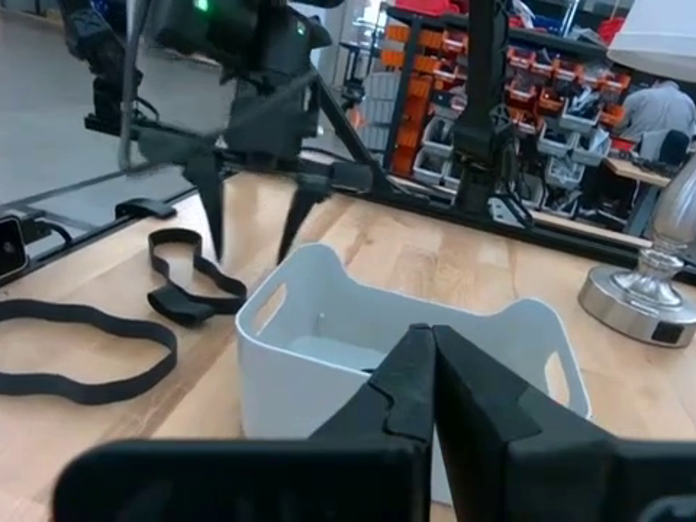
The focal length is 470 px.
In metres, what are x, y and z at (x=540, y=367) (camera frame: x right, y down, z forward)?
(0.132, 0.073, 0.310)

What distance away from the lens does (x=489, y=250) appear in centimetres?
62.3

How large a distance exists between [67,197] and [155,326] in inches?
98.07

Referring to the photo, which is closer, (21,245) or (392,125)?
(21,245)

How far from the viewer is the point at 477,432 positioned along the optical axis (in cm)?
6.6

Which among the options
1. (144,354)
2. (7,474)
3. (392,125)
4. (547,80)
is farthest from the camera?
(392,125)

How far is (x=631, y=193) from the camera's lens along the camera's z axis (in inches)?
92.67

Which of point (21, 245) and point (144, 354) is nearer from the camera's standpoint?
point (144, 354)

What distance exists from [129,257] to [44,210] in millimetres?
2214

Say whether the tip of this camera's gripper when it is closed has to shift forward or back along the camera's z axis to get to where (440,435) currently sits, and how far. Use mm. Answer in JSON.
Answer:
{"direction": "back", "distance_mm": 18}

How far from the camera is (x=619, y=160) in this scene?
6.805 feet

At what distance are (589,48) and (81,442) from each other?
218.8cm

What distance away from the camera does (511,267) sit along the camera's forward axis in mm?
585

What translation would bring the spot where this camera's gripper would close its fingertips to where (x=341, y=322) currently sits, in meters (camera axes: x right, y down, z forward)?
(-0.023, 0.030, 0.265)

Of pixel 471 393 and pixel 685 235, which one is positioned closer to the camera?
pixel 471 393

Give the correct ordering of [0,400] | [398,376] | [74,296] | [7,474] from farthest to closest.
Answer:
[74,296] > [0,400] > [7,474] > [398,376]

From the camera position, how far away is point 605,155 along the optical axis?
1.976 m

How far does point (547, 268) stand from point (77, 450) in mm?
541

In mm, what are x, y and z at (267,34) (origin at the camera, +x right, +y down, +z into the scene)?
(-56, -161, 337)

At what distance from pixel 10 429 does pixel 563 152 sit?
7.023 feet

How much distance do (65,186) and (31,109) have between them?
1534mm

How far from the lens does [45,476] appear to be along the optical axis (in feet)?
0.802

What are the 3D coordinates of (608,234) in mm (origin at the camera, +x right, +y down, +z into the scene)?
(434, -45, 747)

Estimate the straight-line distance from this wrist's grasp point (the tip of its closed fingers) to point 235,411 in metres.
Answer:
0.226

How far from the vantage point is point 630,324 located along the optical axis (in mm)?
470

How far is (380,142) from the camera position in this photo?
106.42 inches

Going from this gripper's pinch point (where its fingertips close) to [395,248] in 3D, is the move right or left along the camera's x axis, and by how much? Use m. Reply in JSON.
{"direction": "right", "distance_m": 0.040}
